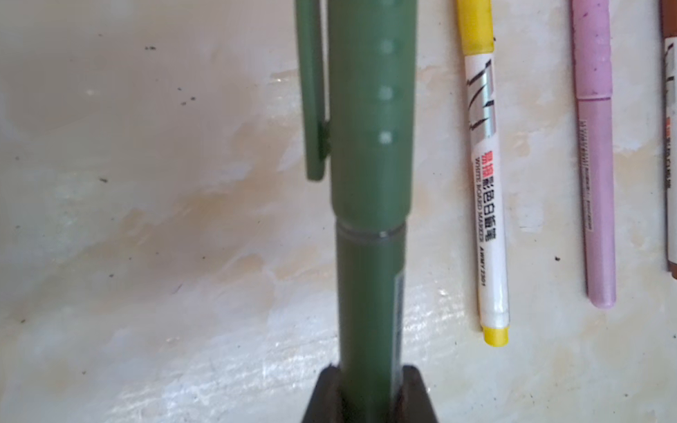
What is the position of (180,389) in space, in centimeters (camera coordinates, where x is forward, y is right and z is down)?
(15.7, -4.8, 4.9)

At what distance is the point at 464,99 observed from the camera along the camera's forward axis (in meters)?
0.17

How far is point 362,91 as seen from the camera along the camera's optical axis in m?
0.06

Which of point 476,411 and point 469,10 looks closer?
point 469,10

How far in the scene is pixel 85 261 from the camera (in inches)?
5.58

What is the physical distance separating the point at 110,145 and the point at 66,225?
2.4 centimetres

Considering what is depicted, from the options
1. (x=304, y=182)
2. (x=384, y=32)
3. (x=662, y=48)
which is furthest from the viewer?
(x=662, y=48)

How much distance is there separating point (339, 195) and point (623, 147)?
0.17 m

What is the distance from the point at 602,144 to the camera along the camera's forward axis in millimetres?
175

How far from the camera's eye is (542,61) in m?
0.17

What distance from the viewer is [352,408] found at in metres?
0.09

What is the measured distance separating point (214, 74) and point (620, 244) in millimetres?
179

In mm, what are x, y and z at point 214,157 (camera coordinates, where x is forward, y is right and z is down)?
(145, -38, -17)

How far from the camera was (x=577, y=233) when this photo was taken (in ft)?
0.63

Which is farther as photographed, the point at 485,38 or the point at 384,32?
the point at 485,38

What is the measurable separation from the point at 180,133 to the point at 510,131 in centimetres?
11.9

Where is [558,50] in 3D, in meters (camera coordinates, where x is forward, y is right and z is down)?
(0.174, 0.089, -0.061)

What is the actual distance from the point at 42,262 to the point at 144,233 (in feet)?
0.09

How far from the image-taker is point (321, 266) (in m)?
0.16

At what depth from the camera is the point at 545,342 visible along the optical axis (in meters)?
0.20

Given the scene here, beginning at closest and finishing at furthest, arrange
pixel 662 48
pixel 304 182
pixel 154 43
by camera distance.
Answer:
pixel 154 43, pixel 304 182, pixel 662 48

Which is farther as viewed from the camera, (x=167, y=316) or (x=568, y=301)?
(x=568, y=301)

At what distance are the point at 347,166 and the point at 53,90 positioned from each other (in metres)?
0.10
